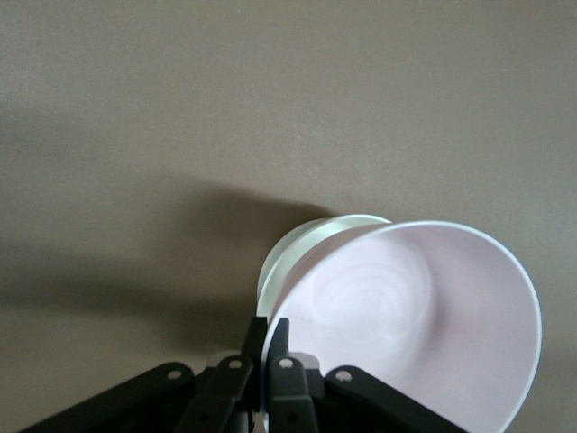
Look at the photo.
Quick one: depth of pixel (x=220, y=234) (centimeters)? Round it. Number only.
22
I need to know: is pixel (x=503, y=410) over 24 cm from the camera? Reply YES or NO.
NO
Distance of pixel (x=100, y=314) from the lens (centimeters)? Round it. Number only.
21
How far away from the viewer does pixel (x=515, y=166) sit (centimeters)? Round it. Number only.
28
